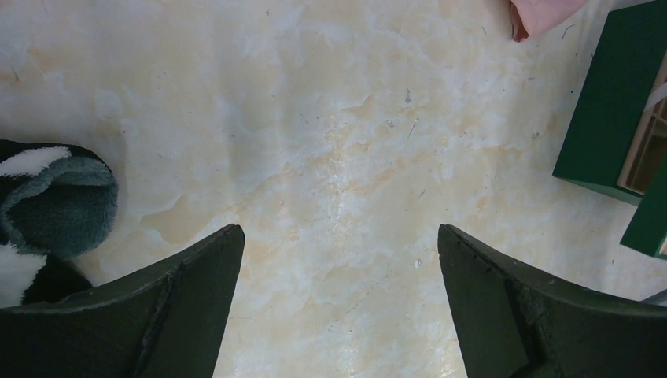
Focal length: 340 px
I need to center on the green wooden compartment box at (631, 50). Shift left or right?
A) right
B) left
A) right
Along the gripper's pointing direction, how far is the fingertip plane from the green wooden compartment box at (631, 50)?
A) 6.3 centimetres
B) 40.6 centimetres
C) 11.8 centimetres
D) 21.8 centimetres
D) 21.8 centimetres
